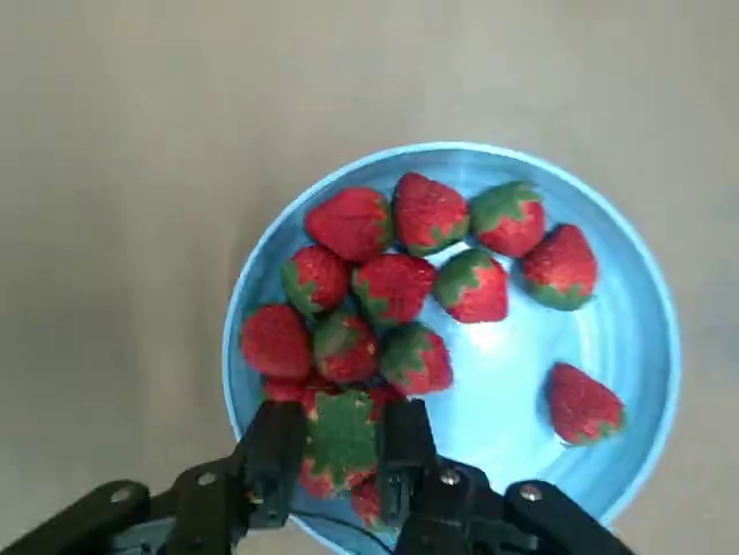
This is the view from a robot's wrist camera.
The dark red strawberry located at column 352, row 224 has a width of 3.1 cm.
The dark red strawberry located at column 352, row 224 and the blue bowl located at column 489, row 422 sit about 11.7 cm from each other.
